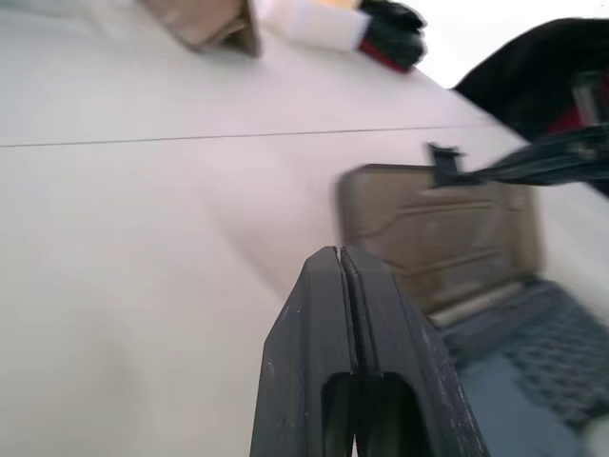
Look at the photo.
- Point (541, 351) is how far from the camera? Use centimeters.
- 21 centimeters
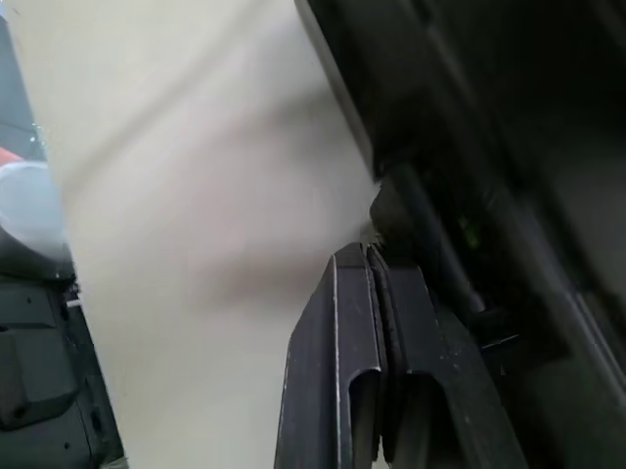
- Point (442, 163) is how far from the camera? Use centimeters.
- 8 centimeters
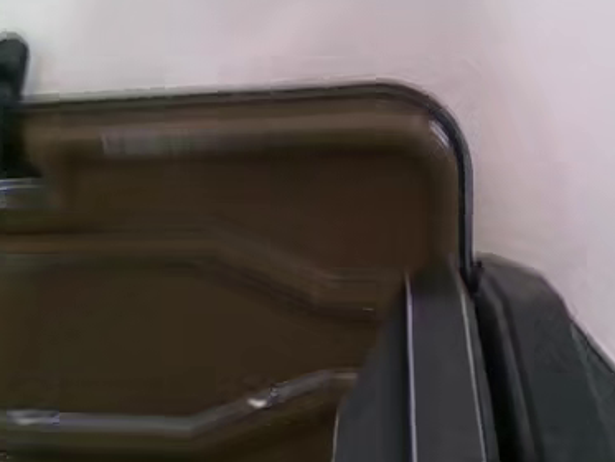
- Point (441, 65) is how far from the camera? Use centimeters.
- 11 centimeters
